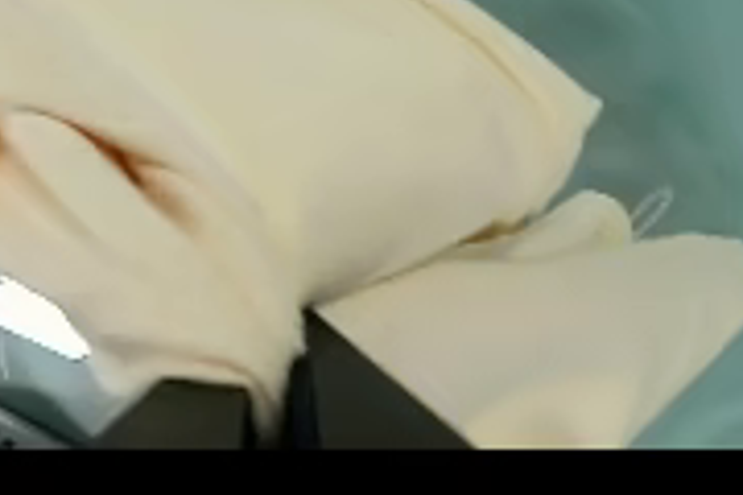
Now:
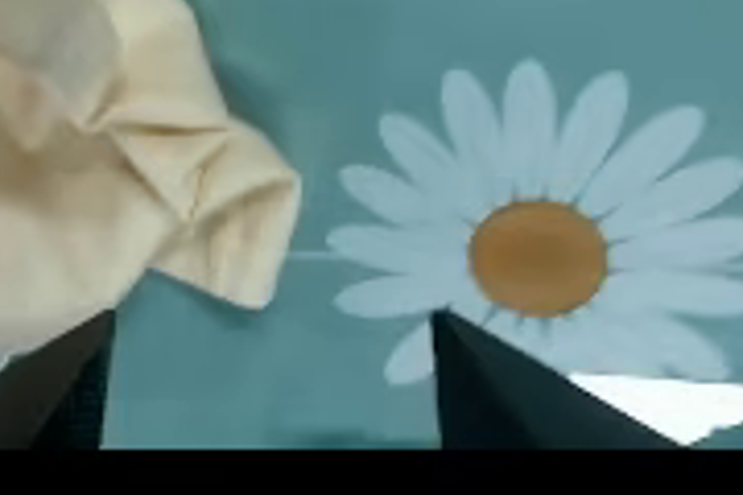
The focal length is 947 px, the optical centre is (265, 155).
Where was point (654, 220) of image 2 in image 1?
out of view
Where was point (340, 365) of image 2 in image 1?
out of view
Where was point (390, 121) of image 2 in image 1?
out of view
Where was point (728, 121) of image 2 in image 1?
out of view
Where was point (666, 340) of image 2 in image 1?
out of view
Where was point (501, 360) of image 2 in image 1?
on the gripper
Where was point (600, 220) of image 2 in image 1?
out of view
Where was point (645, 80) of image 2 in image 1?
out of view
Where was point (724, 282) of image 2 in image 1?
out of view
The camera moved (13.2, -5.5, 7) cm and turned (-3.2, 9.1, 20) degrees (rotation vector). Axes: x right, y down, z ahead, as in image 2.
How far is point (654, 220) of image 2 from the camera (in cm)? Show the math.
In image 1: out of view, so can't triangulate
Estimated depth ~ 26.3 cm
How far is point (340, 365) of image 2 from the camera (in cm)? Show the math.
In image 1: out of view, so can't triangulate
Estimated depth ~ 29.5 cm
